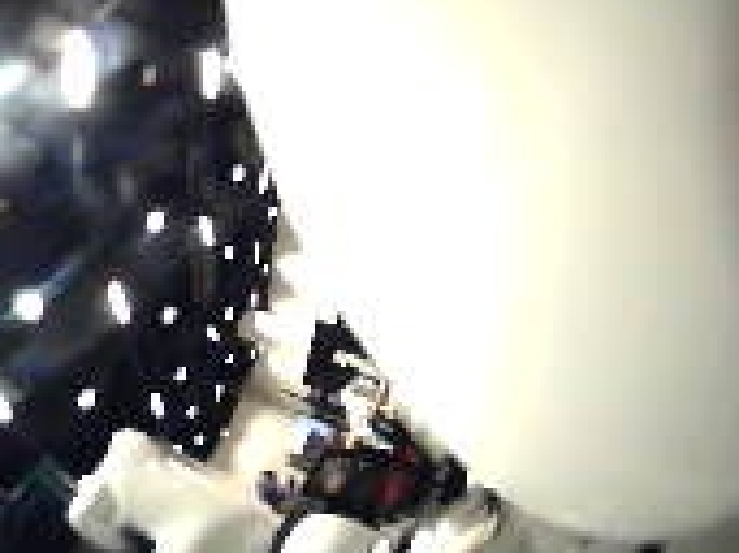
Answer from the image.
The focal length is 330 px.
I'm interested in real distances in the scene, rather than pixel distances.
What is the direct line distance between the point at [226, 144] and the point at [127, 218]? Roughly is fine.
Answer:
Approximately 72 inches
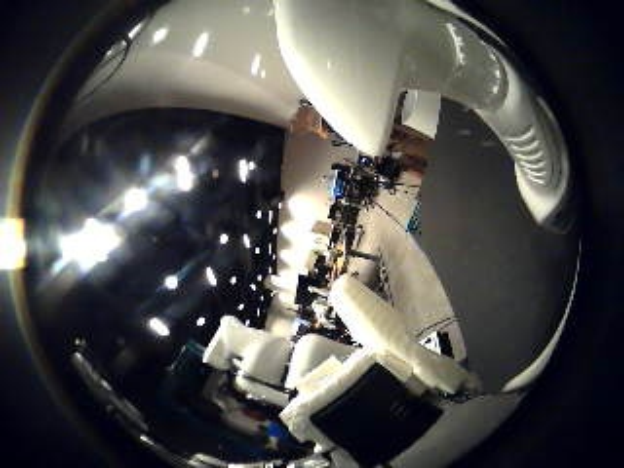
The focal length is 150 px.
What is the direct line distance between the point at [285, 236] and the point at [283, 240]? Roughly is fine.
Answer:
Approximately 9 inches
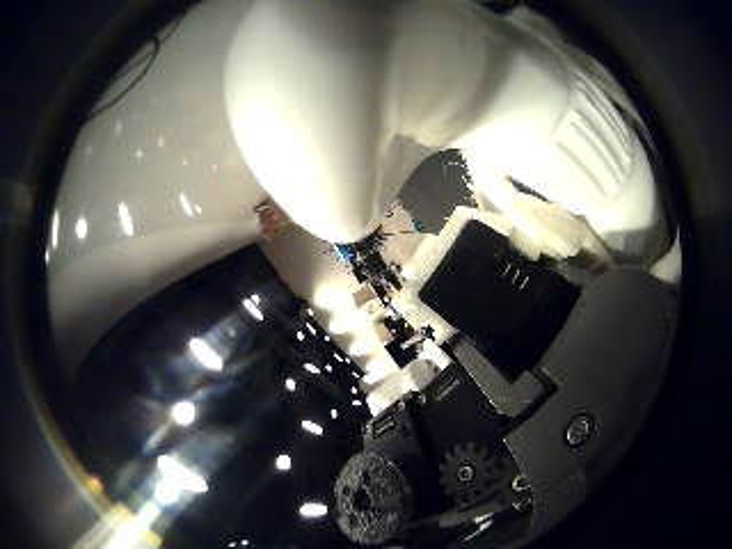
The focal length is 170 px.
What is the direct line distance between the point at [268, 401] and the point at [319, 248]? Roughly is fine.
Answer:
Approximately 176 inches
